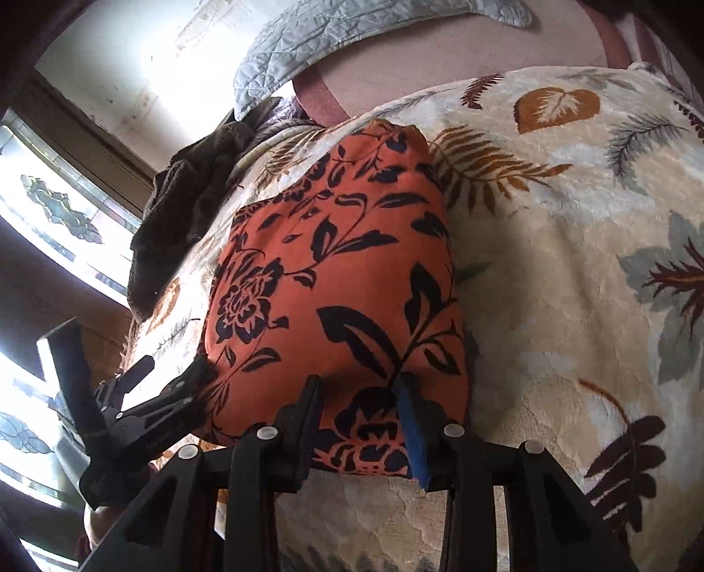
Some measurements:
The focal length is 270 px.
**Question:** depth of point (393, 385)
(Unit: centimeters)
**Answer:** 10.9 centimeters

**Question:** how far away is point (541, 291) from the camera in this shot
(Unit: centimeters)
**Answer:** 13.3 centimeters

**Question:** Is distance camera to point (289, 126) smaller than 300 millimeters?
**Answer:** no

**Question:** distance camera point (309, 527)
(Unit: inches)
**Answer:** 5.3 inches

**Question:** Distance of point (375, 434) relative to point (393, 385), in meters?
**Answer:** 0.024 meters

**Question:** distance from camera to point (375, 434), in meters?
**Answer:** 0.109 meters

